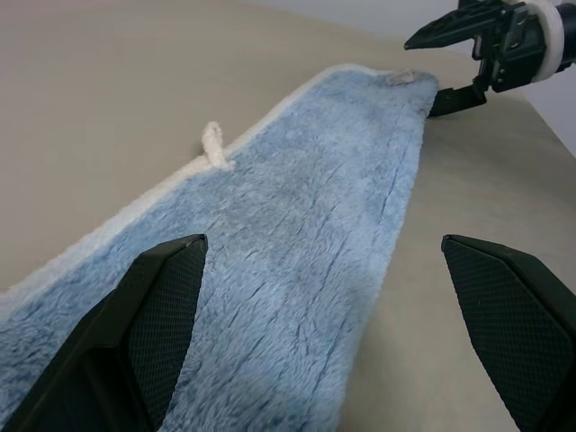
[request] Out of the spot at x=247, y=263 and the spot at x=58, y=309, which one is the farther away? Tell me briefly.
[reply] The spot at x=247, y=263 is farther.
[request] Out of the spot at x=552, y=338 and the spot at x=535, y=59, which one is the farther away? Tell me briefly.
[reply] The spot at x=535, y=59 is farther.
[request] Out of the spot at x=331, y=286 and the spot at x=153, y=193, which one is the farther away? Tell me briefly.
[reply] The spot at x=153, y=193 is farther.
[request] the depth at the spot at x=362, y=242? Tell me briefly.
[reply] Somewhere near 16.7 centimetres.
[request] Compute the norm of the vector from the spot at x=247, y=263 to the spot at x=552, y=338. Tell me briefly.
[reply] About 10.4 centimetres apart.
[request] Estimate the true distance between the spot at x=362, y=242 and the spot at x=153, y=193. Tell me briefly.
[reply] Around 10.5 centimetres.
